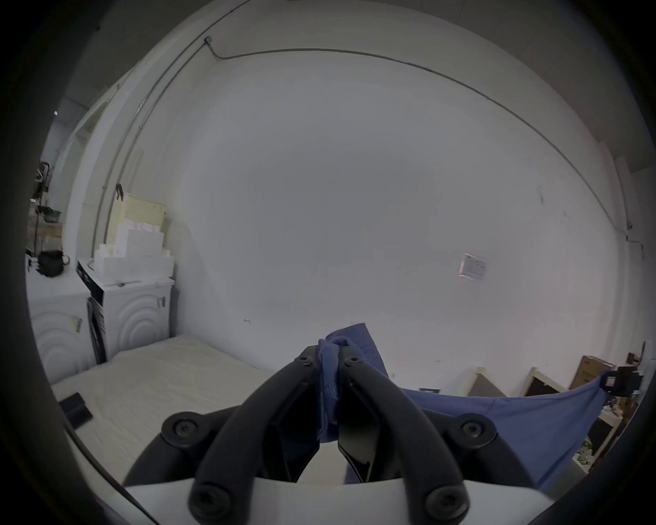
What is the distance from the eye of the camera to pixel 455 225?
1053 millimetres

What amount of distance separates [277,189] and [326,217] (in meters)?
0.36

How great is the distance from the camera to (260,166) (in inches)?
45.62

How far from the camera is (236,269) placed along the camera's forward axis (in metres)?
1.17

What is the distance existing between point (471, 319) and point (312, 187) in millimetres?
1313

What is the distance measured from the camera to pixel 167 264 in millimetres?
1078

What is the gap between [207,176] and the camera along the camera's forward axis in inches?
47.11

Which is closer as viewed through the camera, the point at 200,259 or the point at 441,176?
the point at 441,176

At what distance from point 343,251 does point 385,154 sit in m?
0.67

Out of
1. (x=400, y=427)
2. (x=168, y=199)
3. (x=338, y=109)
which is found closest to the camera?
(x=400, y=427)

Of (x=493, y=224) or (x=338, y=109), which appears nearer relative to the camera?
(x=493, y=224)

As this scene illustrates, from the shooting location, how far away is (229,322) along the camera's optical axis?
1.18 metres

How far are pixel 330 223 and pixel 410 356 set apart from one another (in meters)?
0.94

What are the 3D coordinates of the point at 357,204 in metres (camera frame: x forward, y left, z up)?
(1.106, -0.169, 0.335)

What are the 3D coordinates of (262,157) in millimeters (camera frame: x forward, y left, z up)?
(1158, 438, 696)

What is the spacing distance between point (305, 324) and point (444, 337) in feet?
2.85

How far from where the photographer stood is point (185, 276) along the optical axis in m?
1.21

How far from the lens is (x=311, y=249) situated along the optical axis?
1129 mm

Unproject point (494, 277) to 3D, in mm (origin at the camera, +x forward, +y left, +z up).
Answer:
(1024, -1109, -105)

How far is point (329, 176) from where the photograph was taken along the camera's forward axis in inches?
44.08

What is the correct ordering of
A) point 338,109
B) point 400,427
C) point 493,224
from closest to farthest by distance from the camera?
point 400,427
point 493,224
point 338,109

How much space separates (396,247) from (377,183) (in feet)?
1.29
